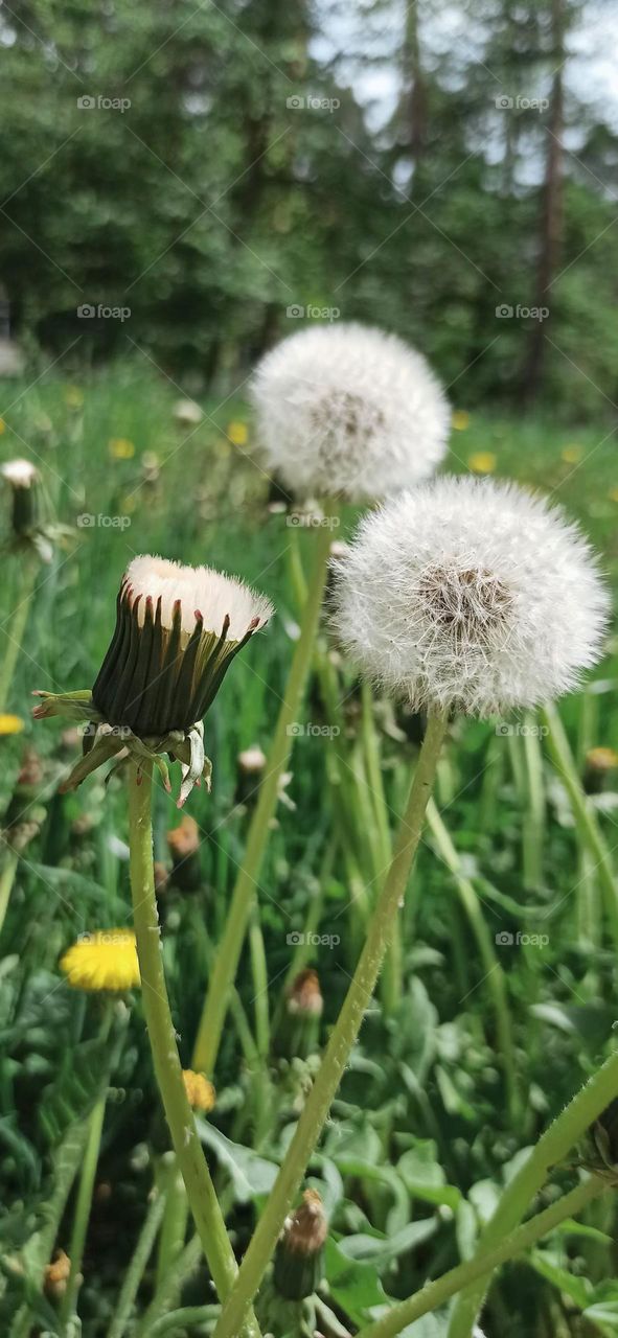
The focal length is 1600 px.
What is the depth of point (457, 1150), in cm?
37.6
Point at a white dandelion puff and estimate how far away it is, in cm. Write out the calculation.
Position in the image: (471, 598)
Opposite edges: (338, 579), (604, 617)
Span in the image = √((604 - 338)² + (617 - 579)²) = 269 px
Actual span ≈ 4.5 cm
Distance from the camera = focal length × actual span / span in the image = 1600 × 4.5 / 269 = 26.8 cm
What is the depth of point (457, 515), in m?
0.274
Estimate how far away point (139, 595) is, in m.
0.254
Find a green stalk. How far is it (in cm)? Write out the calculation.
Position in the image: (259, 817)
Opposite edges: (204, 1070), (332, 509)
Span in the image = √((332 - 204)² + (1070 - 509)²) = 575 px
Actual span ≈ 12.3 cm
Distance from the camera = focal length × actual span / span in the image = 1600 × 12.3 / 575 = 34.2 cm
